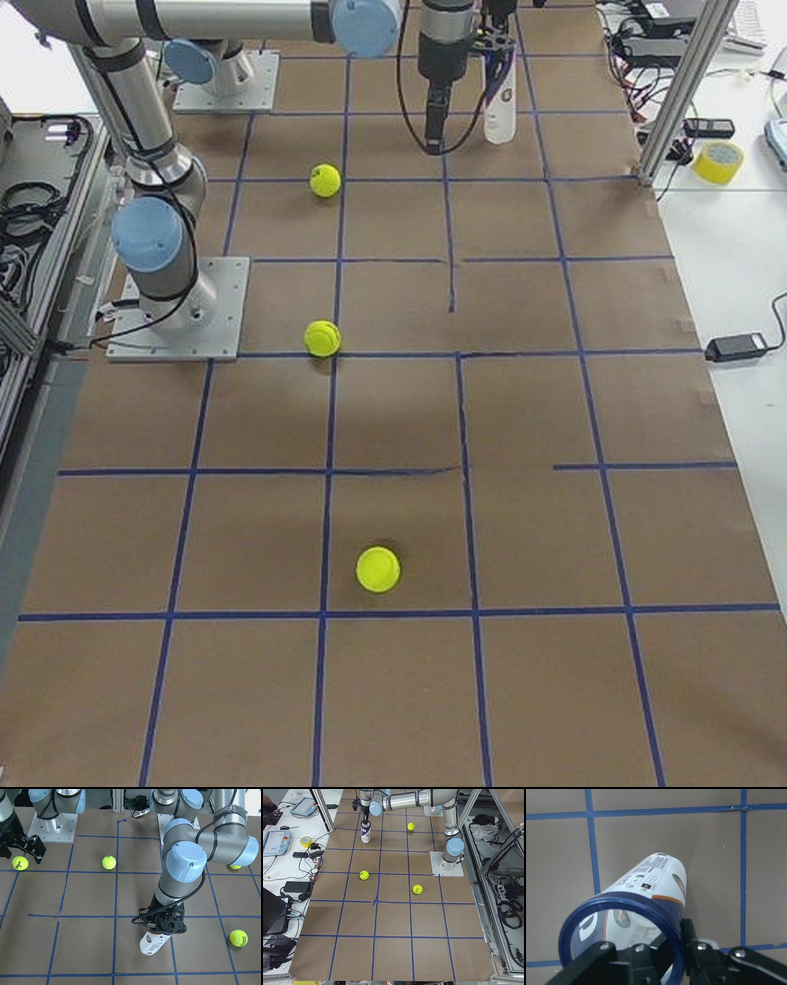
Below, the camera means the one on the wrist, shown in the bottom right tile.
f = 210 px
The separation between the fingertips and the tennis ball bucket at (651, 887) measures 4 cm.
